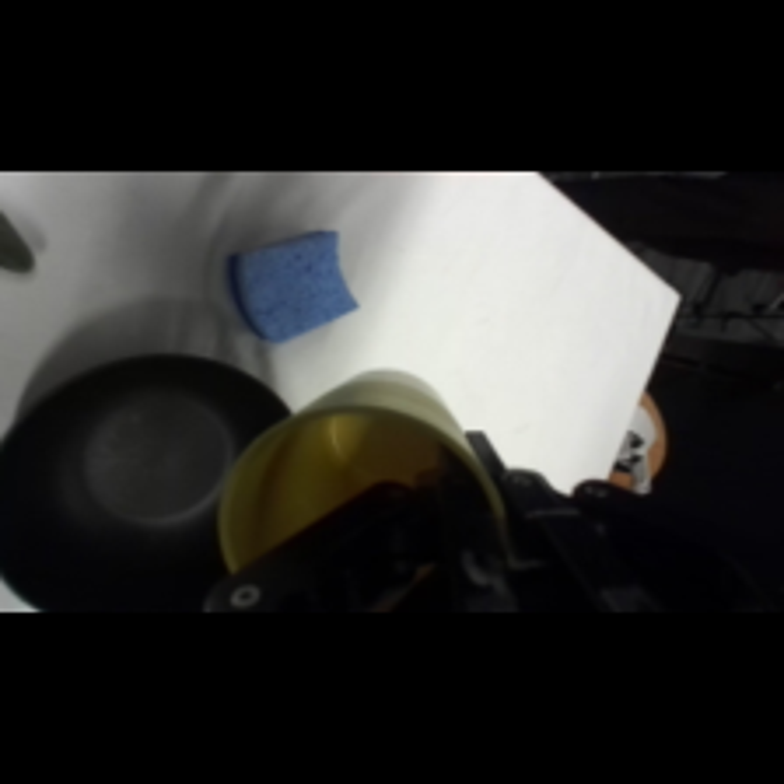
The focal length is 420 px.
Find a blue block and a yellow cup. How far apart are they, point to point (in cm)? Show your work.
Blue block: at (288, 288), depth ≈ 27.6 cm
Yellow cup: at (372, 428), depth ≈ 18.5 cm
Offset across the image ≈ 10.3 cm
Depth offset = 27.6 − 18.5 = 9.1 cm
Total distance = √(offset across the image² + depth offset²) = √(10.3² + 9.1²) = 13.7 cm
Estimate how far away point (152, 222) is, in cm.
26.2
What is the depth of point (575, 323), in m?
0.500
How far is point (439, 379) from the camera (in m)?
0.413
